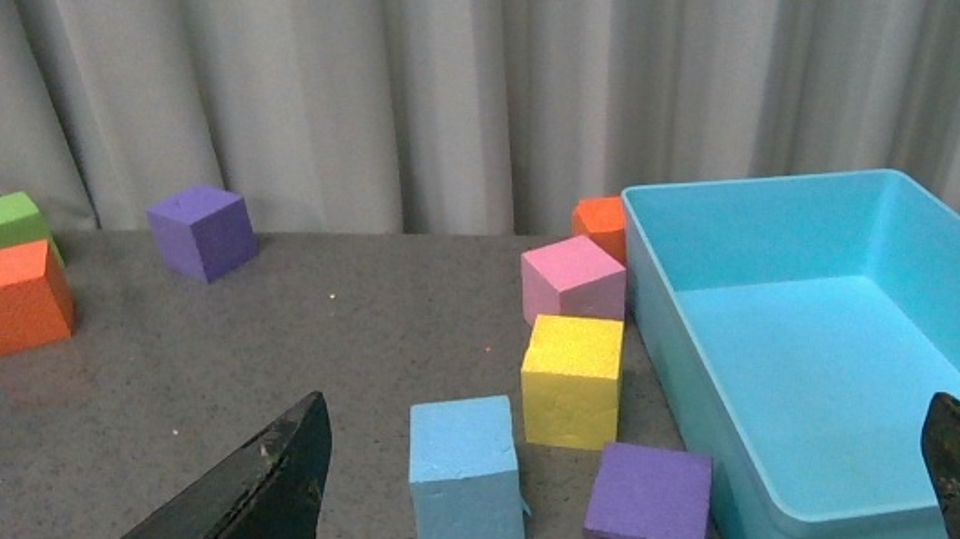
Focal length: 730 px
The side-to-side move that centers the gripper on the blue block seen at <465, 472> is 2.1 in left.
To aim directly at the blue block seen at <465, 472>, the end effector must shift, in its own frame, down.
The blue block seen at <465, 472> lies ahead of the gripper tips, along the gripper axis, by 7.5 in.
